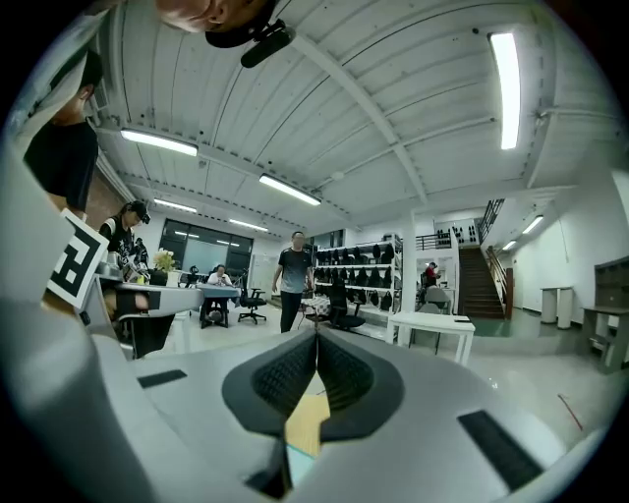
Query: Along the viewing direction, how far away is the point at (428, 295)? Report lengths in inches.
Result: The point at (428, 295) sits about 96.1 in away.
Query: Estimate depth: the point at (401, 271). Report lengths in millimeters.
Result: Estimated at 2625 mm.
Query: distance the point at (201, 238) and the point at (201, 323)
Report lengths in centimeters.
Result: Roughly 336.5 cm.
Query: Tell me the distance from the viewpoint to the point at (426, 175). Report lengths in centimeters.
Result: That's 195.4 cm.
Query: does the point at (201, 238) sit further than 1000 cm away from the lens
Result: Nope
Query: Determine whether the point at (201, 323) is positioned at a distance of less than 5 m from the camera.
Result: Yep
